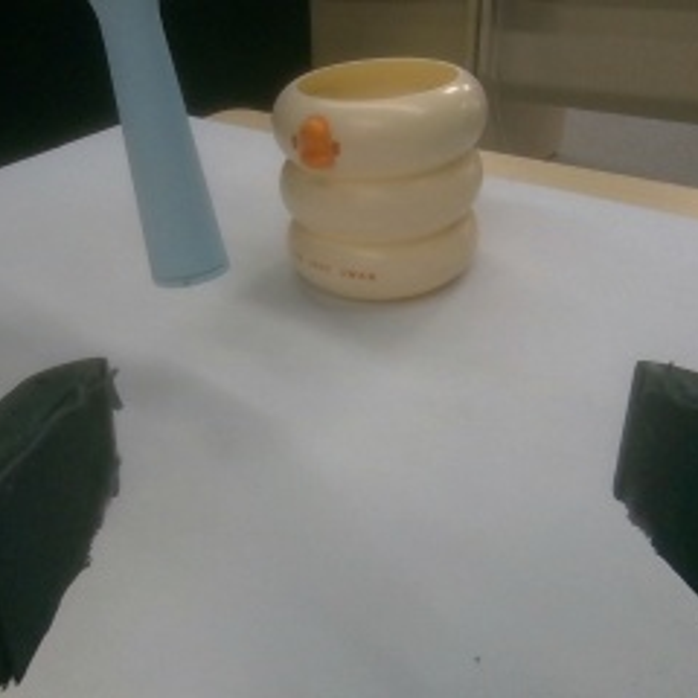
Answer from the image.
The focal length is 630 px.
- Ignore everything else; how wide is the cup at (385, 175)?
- ~9.7cm
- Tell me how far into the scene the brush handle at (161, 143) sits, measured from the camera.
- ~22.8cm
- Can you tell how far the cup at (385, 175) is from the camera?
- ~28.2cm
